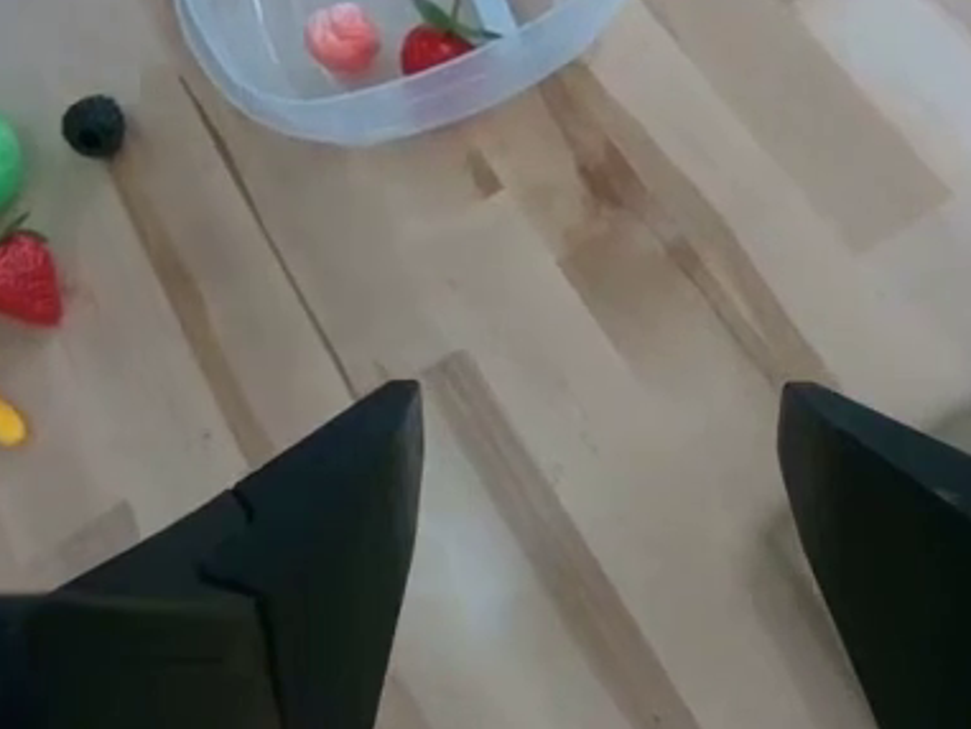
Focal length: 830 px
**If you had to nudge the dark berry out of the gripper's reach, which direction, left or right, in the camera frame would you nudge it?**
left

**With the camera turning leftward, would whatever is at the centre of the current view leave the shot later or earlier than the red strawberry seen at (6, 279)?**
earlier

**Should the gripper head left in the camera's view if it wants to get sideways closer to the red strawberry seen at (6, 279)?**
yes

